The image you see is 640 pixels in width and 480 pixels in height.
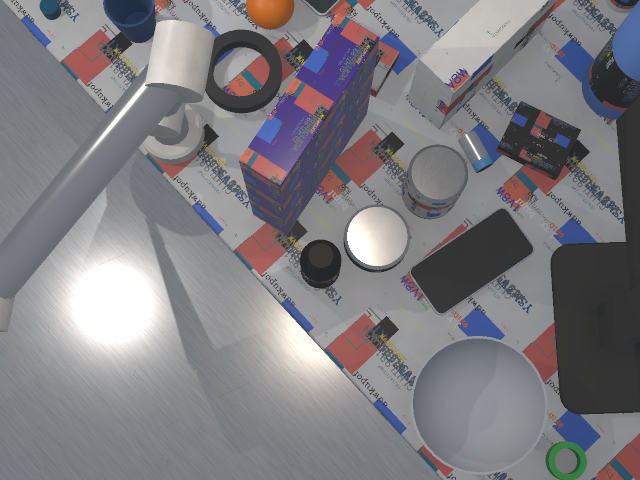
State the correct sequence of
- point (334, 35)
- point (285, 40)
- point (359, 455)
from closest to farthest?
point (334, 35) < point (285, 40) < point (359, 455)

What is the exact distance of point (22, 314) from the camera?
86.69 inches

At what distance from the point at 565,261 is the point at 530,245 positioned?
49mm

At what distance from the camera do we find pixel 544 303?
145.3 cm

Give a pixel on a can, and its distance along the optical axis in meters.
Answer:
(376, 238), 1.430 meters

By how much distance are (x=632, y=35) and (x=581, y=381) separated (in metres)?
0.44

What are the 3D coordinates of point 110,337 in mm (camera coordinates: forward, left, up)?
(2195, 411, -191)

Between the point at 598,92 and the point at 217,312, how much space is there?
3.288 ft

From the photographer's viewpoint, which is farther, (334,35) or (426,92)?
(426,92)

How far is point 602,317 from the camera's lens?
1417 millimetres

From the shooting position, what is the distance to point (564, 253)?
145.4cm

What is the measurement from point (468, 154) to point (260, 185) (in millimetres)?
349

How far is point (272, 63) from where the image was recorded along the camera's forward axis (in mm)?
1481

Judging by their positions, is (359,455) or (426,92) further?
(359,455)

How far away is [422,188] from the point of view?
4.479 ft

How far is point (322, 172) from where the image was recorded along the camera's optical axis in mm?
1424

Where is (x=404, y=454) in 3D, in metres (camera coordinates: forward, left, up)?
(2.161, -0.163, -0.414)

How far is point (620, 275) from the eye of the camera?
1.45 metres
